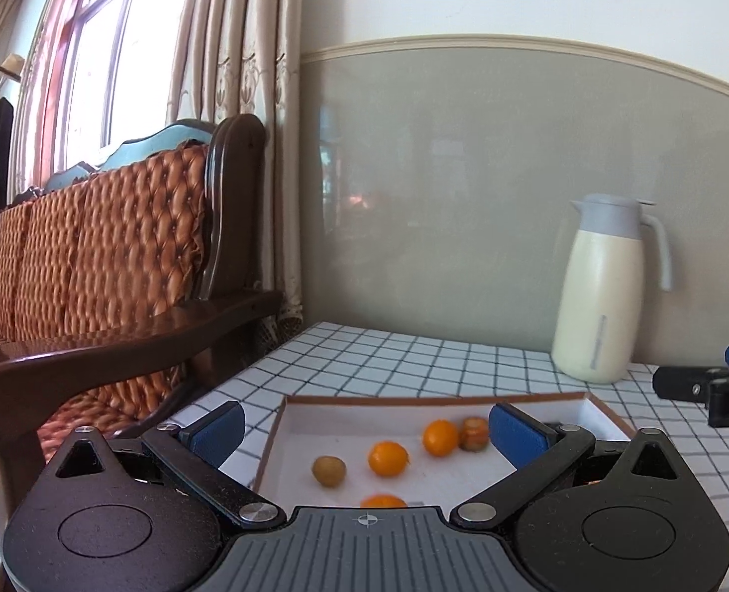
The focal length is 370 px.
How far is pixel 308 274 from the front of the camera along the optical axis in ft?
2.538

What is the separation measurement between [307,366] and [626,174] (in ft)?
2.072

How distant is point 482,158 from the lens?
60.7 cm

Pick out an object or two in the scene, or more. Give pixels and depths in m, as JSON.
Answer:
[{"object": "small brown fruit", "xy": [329, 470], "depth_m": 0.282}, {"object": "grey lid", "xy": [609, 216], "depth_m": 0.434}]

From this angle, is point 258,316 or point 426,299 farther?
point 426,299

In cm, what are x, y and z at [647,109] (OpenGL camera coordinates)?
(51.0, 34.9, -46.7)

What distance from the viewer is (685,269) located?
49.8 centimetres

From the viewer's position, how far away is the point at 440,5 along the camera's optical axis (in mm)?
575

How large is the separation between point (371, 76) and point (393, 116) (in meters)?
0.100

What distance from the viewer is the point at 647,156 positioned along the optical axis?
1.608 ft

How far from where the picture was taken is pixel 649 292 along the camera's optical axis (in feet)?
1.755

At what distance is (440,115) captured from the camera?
61.5cm

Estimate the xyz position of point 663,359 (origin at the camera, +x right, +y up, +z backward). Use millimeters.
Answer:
(571, -112, -538)

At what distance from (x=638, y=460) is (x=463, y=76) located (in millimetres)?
691

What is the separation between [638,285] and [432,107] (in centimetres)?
46.4

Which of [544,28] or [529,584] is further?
[544,28]

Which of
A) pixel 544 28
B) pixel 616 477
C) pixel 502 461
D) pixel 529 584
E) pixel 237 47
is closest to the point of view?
pixel 529 584

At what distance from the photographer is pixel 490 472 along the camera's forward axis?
302 millimetres
